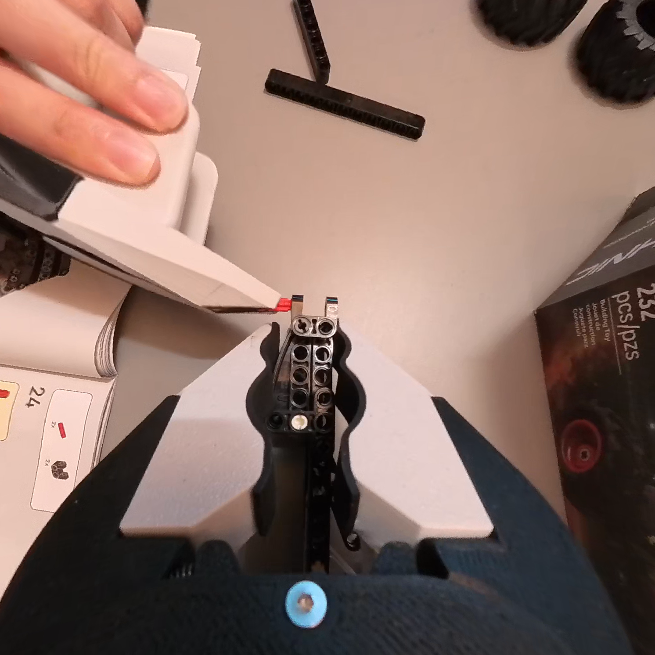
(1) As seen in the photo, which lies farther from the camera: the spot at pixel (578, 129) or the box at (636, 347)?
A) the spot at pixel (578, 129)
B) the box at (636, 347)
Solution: A
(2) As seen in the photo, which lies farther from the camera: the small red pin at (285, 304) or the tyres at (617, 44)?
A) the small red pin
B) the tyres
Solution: B
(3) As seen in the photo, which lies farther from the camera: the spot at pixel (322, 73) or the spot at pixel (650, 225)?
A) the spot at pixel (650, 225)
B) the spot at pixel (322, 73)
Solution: B
